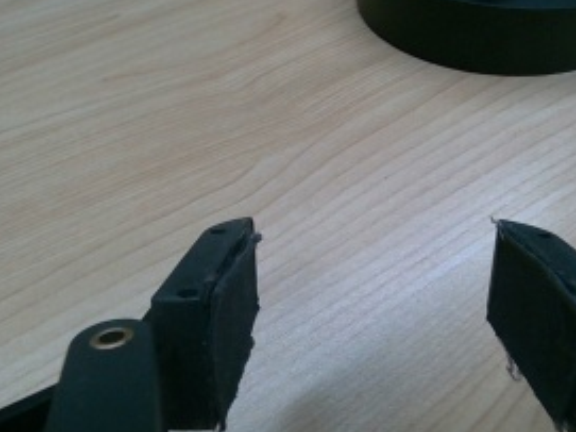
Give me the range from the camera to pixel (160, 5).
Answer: 27.4 cm
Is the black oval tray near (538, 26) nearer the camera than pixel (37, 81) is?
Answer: yes
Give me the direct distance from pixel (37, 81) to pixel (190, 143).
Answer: 9.9 cm
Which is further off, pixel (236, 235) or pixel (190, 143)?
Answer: pixel (190, 143)
